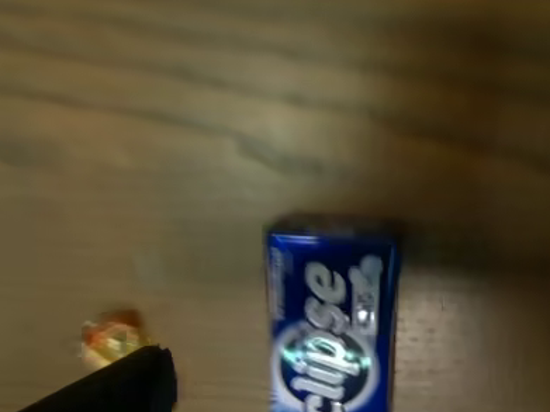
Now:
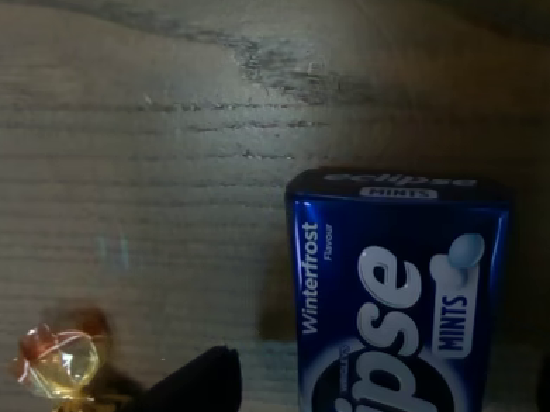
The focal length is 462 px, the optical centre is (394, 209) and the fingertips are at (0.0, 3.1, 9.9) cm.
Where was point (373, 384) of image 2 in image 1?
[318, 352]
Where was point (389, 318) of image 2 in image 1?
[325, 308]
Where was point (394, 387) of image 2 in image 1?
[331, 354]
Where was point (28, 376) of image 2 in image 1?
[86, 353]
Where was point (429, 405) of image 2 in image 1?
[353, 366]
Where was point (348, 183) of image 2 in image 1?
[302, 223]
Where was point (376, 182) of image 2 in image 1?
[320, 222]
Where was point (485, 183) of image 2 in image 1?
[386, 224]
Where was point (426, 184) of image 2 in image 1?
[349, 224]
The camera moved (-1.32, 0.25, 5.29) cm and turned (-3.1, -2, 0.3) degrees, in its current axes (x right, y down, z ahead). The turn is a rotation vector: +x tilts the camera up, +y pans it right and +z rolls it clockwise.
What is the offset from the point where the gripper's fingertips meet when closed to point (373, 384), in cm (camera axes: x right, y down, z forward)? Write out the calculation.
In image 1: (318, 352)
Lens distortion: small
Without the rotation = (318, 352) rotated by (3.1, 2, -0.3) degrees = (336, 325)
Disparity in y = 325 - 384 = -59 px
Pixels from centre = 325 - 209 = 116 px
Depth = (focal length * move down - pixels from centre * move ahead) / disparity = (462 * 0.25 - 116 * 5.29) / (-59) = (115.5 - 613.64) / (-59) = -498.14 / (-59) = 8.4 cm
Right of the camera = (x - centre x) * depth / focal length = (373 - 394) * 8.4 / 462 = -0.4 cm
Down from the camera = (y - centre y) * depth / focal length = (384 - 209) * 8.4 / 462 = 3.2 cm
From the fingertips = (right, down, depth) - fingertips = (-0.4, 3.2, 8.4) - (0.0, 3.1, 9.9) = (-0.4, 0.1, -1.5) cm
Would the fingertips close on that exact spot? yes
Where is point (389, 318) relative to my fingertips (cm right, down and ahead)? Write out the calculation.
In image 1: (325, 308)
Lens distortion: small
Without the rotation = (325, 308) rotated by (3.1, 2, -0.3) degrees = (342, 282)
Disparity in x = 342 - 389 = -47 px
Pixels from centre = 342 - 394 = -52 px
Depth = (focal length * move right - pixels from centre * move ahead) / disparity = (462 * (-1.32) - (-52) * 5.29) / (-47) = (-609.84 - (-275.08)) / (-47) = -334.76 / (-47) = 7.1 cm
Right of the camera = (x - centre x) * depth / focal length = (389 - 394) * 7.1 / 462 = -0.1 cm
Down from the camera = (y - centre y) * depth / focal length = (318 - 209) * 7.1 / 462 = 1.7 cm
From the fingertips = (right, down, depth) - fingertips = (-0.1, 1.7, 7.1) - (0.0, 3.1, 9.9) = (-0.1, -1.4, -2.8) cm
Would the fingertips close on that exact spot? no
